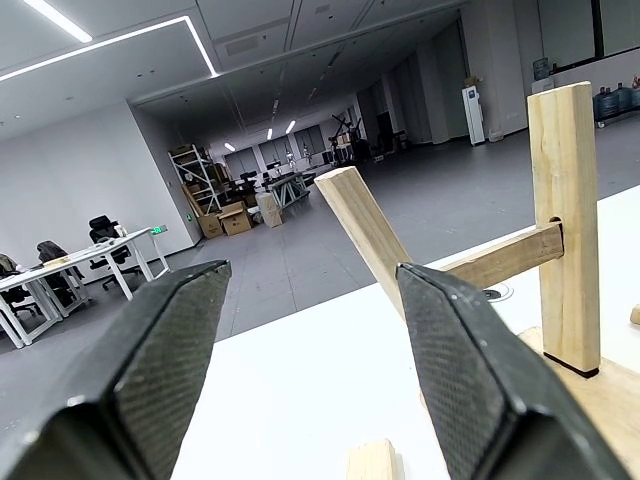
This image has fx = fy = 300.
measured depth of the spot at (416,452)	25.1 centimeters.
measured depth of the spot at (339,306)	50.0 centimeters.
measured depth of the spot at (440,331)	7.3 centimeters.
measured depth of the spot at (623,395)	21.7 centimeters.
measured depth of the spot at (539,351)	29.2 centimeters.
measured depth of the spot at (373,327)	42.3 centimeters.
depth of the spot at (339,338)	42.5 centimeters.
